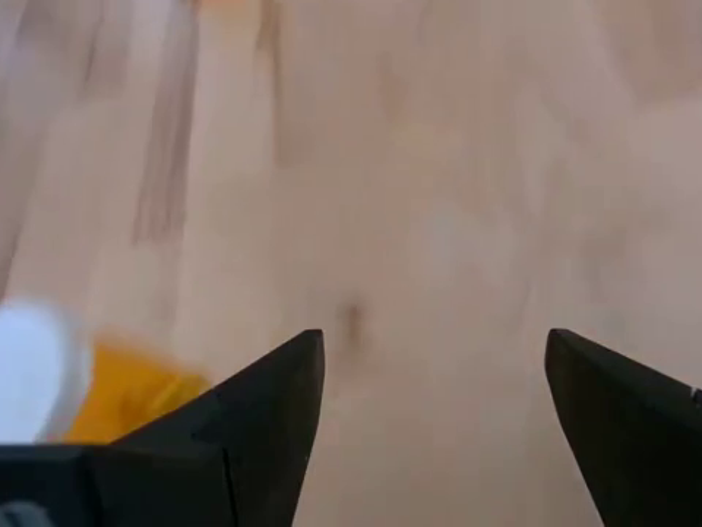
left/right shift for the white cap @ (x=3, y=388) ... Left: 10.1cm.
